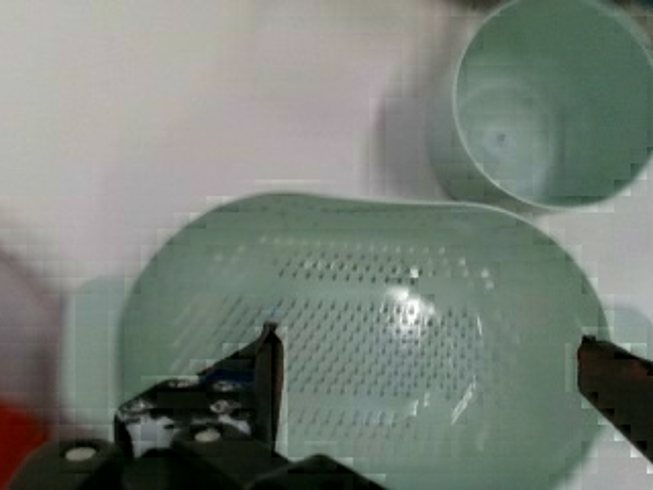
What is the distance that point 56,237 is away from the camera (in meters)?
0.39

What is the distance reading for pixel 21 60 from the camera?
0.38m

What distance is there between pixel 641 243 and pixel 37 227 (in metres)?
0.38

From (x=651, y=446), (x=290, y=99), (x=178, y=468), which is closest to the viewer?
(x=178, y=468)

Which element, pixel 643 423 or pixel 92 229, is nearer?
pixel 643 423

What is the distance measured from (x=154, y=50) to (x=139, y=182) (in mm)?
79

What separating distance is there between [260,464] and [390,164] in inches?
11.62

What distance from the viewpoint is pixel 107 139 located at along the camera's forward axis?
0.38 m

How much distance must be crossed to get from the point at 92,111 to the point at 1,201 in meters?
0.08

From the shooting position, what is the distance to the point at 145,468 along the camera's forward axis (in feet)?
0.33

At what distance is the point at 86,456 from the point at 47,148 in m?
0.33

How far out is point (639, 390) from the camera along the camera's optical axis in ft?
0.47

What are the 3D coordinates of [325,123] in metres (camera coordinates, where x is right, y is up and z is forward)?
(-0.001, 0.072, 0.373)

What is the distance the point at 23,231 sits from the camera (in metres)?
0.39

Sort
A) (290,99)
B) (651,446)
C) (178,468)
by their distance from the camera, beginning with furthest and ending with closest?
(290,99) > (651,446) > (178,468)

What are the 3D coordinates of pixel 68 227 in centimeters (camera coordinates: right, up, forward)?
(-16.0, 1.1, 38.5)

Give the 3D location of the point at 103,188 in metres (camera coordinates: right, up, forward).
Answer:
(-0.137, 0.034, 0.382)

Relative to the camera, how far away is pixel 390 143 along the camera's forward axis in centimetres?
37.2

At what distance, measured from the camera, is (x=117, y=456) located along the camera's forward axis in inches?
3.81

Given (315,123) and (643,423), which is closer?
(643,423)

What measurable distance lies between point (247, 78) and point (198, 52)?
1.30 inches

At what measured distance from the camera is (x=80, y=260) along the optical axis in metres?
0.39

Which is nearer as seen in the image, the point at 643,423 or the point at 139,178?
the point at 643,423
